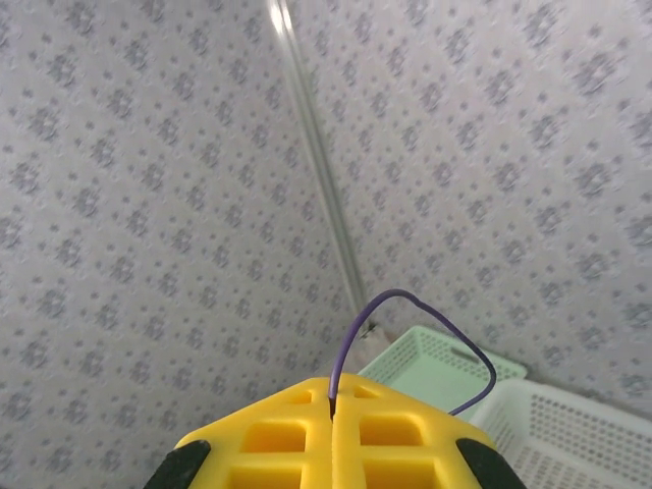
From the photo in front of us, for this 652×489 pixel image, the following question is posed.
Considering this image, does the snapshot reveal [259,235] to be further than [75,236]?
Yes

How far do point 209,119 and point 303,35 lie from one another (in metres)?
0.256

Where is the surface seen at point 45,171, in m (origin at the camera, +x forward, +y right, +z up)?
(0.611, -0.438, 0.114)

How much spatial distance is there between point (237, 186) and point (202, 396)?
449 mm

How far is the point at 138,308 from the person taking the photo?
2.389 feet

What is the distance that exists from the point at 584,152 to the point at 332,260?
609 mm

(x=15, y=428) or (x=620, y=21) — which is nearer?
(x=620, y=21)

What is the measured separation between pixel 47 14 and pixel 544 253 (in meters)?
0.828

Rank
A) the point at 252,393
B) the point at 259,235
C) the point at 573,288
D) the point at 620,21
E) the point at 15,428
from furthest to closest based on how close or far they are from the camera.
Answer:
the point at 252,393
the point at 259,235
the point at 15,428
the point at 573,288
the point at 620,21

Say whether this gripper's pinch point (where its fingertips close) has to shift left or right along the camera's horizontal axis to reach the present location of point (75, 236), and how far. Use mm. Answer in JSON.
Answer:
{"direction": "left", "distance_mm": 416}

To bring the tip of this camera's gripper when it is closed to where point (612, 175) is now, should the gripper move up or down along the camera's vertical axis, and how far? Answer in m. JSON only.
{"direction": "up", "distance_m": 0.122}

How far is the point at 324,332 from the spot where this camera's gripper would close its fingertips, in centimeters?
95.2

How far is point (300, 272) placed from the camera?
0.944 m

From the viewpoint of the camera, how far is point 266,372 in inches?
36.76

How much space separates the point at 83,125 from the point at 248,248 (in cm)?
36.9

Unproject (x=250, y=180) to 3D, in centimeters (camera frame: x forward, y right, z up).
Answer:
(82.8, -16.1, 13.3)

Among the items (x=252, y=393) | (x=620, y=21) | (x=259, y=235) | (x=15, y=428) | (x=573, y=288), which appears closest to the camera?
(x=620, y=21)

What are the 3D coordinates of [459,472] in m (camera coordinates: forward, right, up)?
(0.055, 0.018, -0.032)

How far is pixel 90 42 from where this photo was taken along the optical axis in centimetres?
62.0

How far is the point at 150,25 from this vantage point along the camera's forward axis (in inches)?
26.29

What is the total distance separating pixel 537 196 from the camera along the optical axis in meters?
0.576

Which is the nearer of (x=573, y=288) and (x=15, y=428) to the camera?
(x=573, y=288)

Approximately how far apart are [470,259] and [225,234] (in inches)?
18.87

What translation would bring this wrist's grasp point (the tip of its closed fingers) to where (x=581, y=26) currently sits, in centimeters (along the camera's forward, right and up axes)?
(35.5, 28.8, 28.4)

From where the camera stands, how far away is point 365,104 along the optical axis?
75.1 centimetres

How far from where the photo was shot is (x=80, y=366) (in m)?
0.684

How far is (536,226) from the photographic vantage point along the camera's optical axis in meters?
0.599
